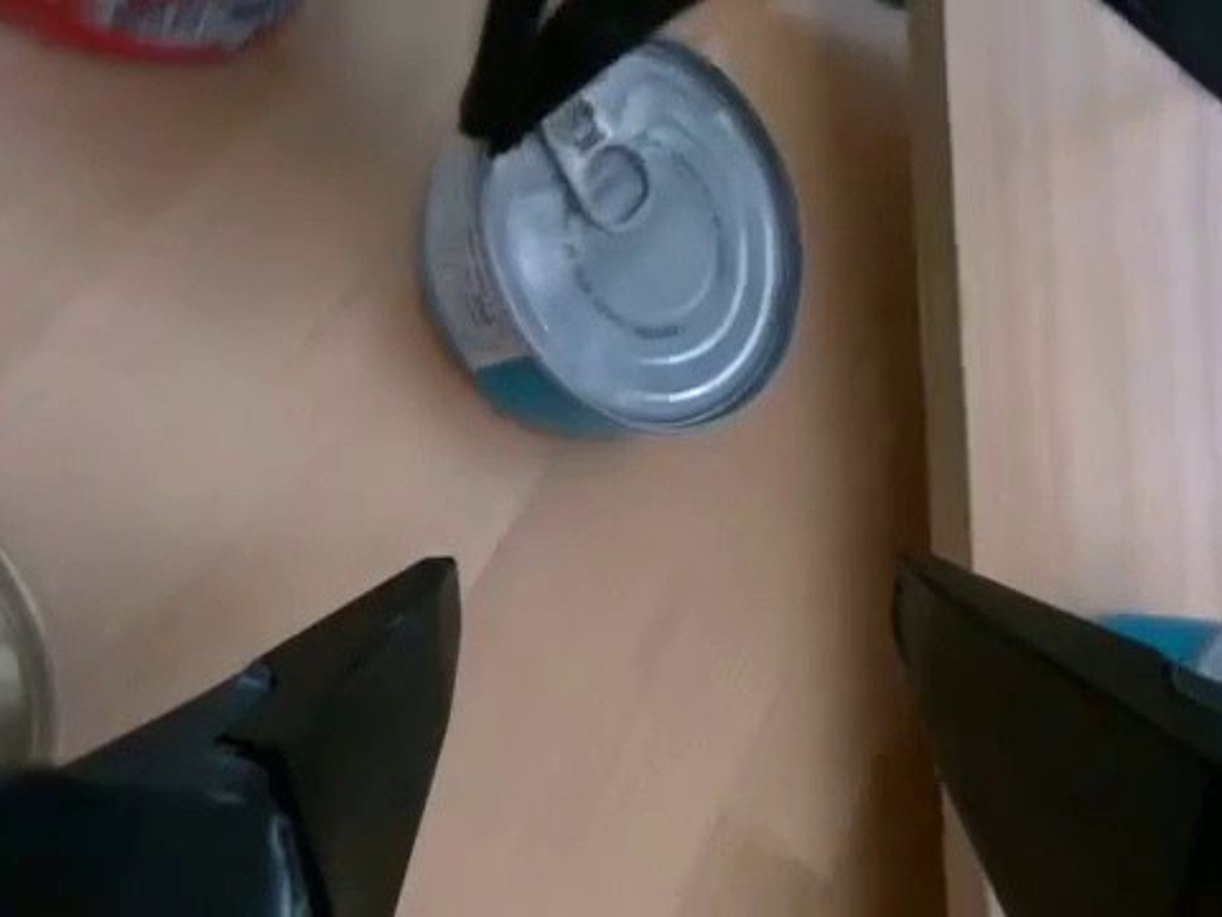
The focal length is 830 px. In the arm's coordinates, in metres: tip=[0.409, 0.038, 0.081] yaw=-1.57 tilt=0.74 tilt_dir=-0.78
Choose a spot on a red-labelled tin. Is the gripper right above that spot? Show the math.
Red-labelled tin: at (166, 39)
Where the gripper would land: (426, 589)
Offset right in the image: about -0.058 m
Offset up in the image: about 0.097 m
Image right, in the arm's axes = (cos(yaw), sin(yaw)) = (cos(-1.57), sin(-1.57)) = (0.001, -1.000)
Image up, in the arm's axes = (-sin(yaw), cos(yaw)) = (1.000, 0.001)
Move = offset right * image right + offset up * image up = -0.058 * (0.001, -1.000) + 0.097 * (1.000, 0.001) = (0.097, 0.058) m
Goal = tip + move = (0.409, 0.038) + (0.097, 0.058) = (0.506, 0.096) m
Length of the move = sqrt(0.097^2 + 0.058^2) = 0.113 m
Lined up (within 0.02 m)? 0.113 >= 0.02, so no
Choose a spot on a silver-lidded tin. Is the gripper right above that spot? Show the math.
Silver-lidded tin: at (614, 243)
Where the gripper would land: (426, 589)
Offset right in the image: about 0.024 m
Offset up in the image: about 0.070 m
Image right, in the arm's axes = (cos(yaw), sin(yaw)) = (cos(-1.57), sin(-1.57)) = (0.001, -1.000)
Image up, in the arm's axes = (-sin(yaw), cos(yaw)) = (1.000, 0.001)
Move = offset right * image right + offset up * image up = 0.024 * (0.001, -1.000) + 0.070 * (1.000, 0.001) = (0.070, -0.024) m
Goal = tip + move = (0.409, 0.038) + (0.070, -0.024) = (0.479, 0.014) m
Length of the move = sqrt(0.070^2 + (-0.024)^2) = 0.074 m
Lined up (within 0.02 m)? 0.074 >= 0.02, so no
